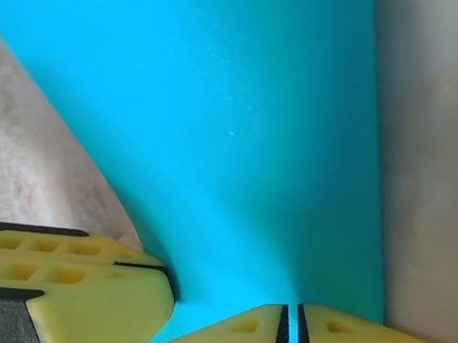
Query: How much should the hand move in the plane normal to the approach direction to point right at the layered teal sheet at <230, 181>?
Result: 0.6 in to the left, 0.9 in up
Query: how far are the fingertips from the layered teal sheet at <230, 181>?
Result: 1.4 in
